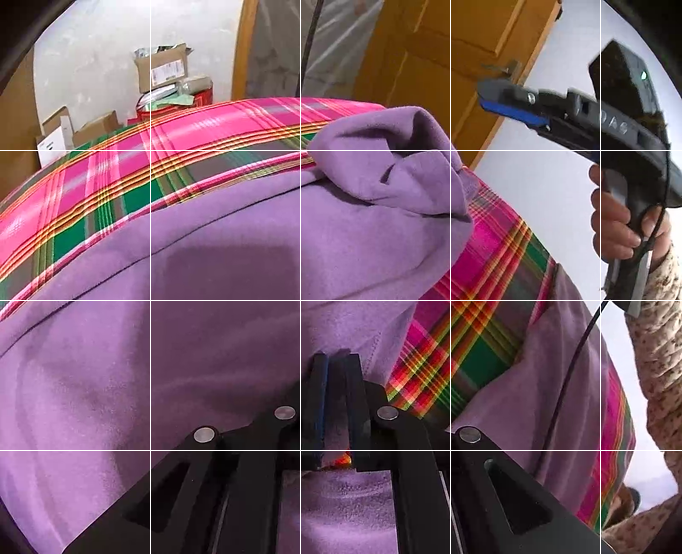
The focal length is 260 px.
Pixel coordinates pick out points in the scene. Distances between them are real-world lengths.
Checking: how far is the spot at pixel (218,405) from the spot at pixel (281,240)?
10.6 cm
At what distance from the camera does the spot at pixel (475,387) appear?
14.3 cm
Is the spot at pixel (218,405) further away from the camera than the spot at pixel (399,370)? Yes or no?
No
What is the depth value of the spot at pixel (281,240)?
16.4 cm
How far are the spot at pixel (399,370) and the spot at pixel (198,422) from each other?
10.8 cm
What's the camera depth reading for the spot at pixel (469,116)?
76.1 cm
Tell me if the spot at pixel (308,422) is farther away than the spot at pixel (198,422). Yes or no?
No
